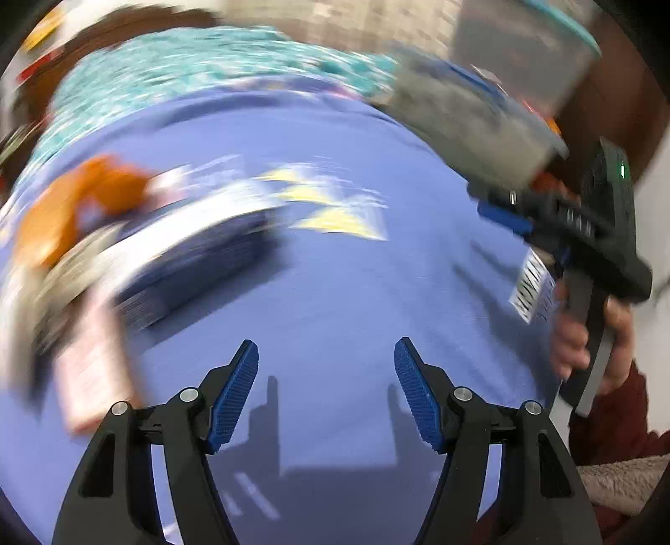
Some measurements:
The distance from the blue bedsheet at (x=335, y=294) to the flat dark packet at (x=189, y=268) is 0.103m.
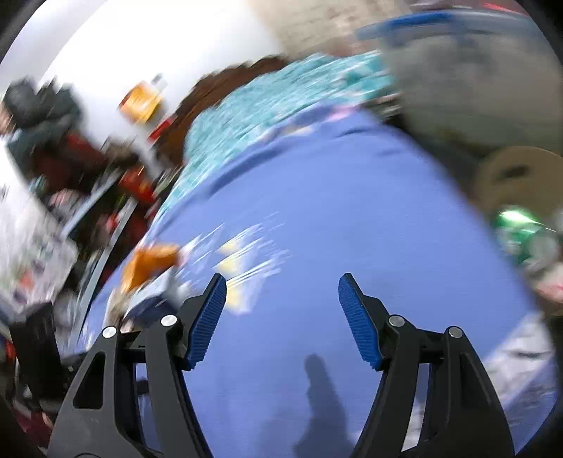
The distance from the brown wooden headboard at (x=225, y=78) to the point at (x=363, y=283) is 2.428m.
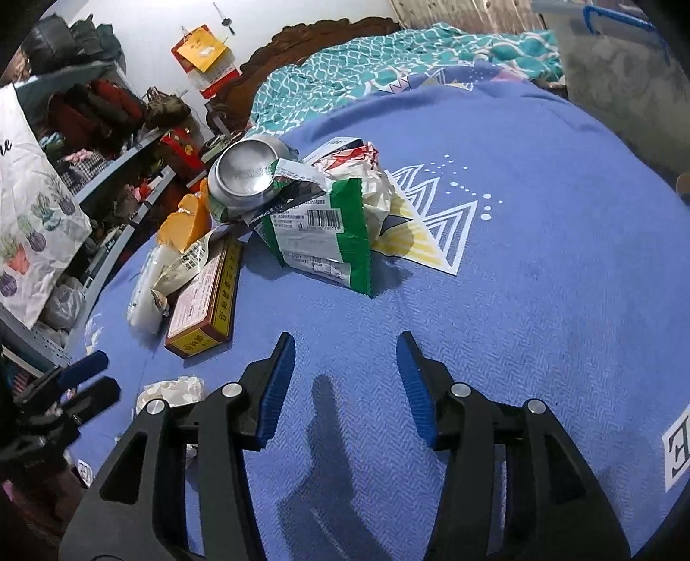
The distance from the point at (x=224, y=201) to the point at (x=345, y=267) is 0.103m.
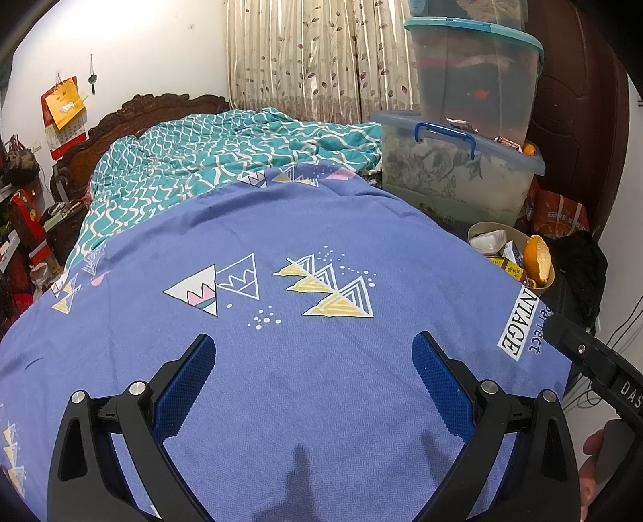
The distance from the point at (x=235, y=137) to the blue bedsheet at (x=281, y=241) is 1.321m.
